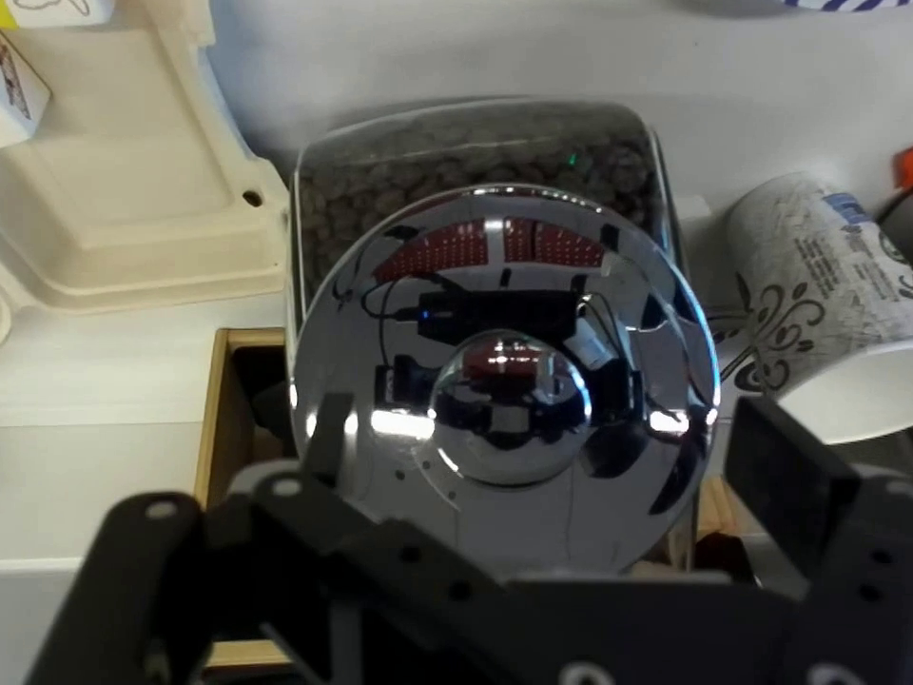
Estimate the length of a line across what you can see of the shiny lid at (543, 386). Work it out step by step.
Physical span ≈ 12.6 cm
Edge pixels: (323, 283), (705, 462)
Span in the image = √((705 − 323)² + (462 − 283)²) = 422 px
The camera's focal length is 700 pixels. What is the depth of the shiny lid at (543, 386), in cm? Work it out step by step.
Depth = focal length × physical span ÷ span in the image = 700 × 12.6 ÷ 422 = 20.9 cm
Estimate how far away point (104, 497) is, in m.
0.499
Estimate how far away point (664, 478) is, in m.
0.205
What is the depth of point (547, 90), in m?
0.300
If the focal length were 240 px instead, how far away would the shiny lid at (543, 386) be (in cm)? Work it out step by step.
Depth = focal length × physical span ÷ span in the image = 240 × 12.6 ÷ 422 = 7.2 cm
